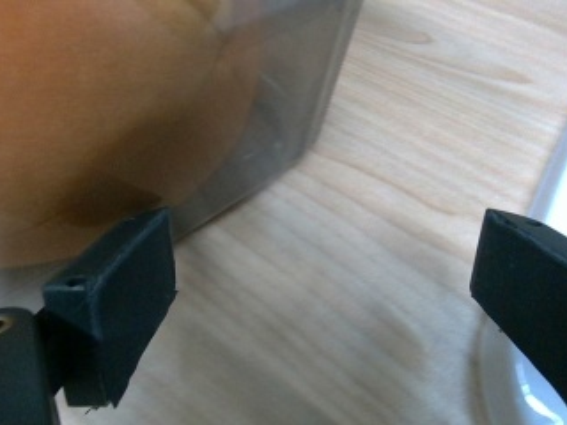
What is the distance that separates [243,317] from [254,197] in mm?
44

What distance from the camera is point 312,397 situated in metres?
0.106

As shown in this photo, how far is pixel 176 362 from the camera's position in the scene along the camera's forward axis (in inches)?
4.31

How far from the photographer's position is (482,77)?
182mm

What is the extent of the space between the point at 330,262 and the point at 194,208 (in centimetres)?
4.8

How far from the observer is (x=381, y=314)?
119mm

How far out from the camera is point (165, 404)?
10.4 cm

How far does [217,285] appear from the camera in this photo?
12.2cm

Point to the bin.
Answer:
[309, 98]

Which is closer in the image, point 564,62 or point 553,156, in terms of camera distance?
point 553,156

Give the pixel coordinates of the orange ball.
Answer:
(43, 114)

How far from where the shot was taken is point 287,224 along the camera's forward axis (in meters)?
0.135

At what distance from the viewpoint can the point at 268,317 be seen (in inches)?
4.61

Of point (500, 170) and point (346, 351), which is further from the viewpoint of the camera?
point (500, 170)

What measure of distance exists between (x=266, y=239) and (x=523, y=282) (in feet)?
0.251

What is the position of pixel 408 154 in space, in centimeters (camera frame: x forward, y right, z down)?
(15.4, 5.0, -2.3)

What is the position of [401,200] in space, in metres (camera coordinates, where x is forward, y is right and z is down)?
(0.142, 0.044, -0.004)

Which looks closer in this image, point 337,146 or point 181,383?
point 181,383

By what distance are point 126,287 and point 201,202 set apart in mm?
57
